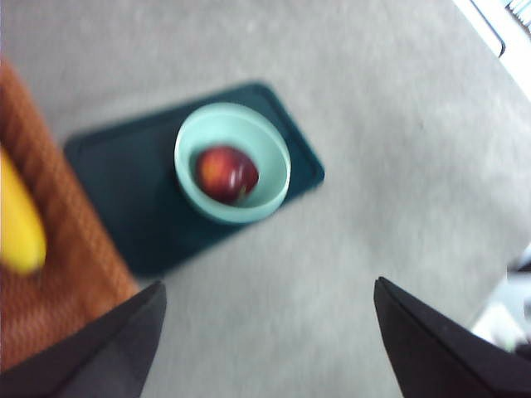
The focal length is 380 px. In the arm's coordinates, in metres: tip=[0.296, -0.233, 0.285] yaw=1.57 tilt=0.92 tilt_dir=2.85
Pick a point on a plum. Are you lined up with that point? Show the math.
Plum: pixel (226, 174)
Going straight down, the gripper lands at: (168, 368)
Error right in the picture ≈ 0.027 m
Error up in the picture ≈ 0.173 m
Picture right, in the arm's axes = (cos(yaw), sin(yaw)) = (cos(1.57), sin(1.57)) = (0.001, 1.000)
Picture up, in the arm's axes = (-sin(yaw), cos(yaw)) = (-1.000, 0.001)
Move = error right * picture right + error up * picture up = 0.027 * (0.001, 1.000) + 0.173 * (-1.000, 0.001) = (-0.173, 0.027) m
New position = tip + move = (0.296, -0.233) + (-0.173, 0.027) = (0.123, -0.206) m
Distance to move = sqrt((-0.173)^2 + 0.027^2) = 0.175 m
Lined up (within 0.02 m)? 0.175 >= 0.02, so no
